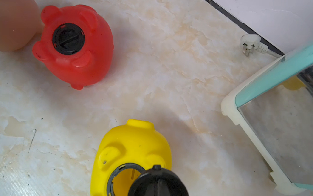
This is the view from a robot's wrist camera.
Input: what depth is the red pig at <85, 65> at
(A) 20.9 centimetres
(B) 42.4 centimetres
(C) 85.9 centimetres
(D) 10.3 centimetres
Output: A
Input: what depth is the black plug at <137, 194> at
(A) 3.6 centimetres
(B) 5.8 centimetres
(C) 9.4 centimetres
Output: C
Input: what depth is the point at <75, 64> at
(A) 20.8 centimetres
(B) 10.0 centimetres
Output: A
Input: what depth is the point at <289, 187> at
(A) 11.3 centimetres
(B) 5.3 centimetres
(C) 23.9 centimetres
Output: C
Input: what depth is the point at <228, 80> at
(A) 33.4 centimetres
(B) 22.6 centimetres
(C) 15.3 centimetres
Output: A
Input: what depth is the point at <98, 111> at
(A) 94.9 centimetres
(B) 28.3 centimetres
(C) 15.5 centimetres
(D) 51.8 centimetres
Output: B
